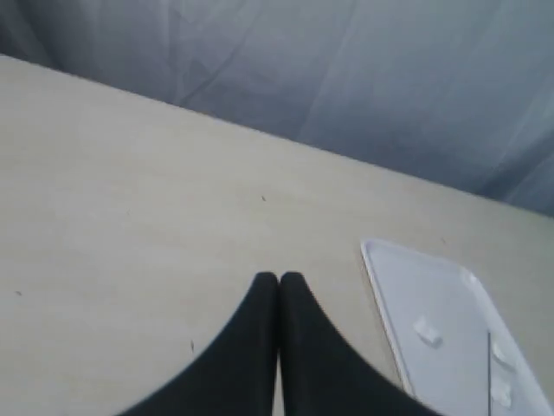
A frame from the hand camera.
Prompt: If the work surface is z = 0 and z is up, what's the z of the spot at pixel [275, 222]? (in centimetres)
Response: 0.0 cm.

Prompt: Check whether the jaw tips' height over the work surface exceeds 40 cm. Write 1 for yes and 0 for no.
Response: 0.

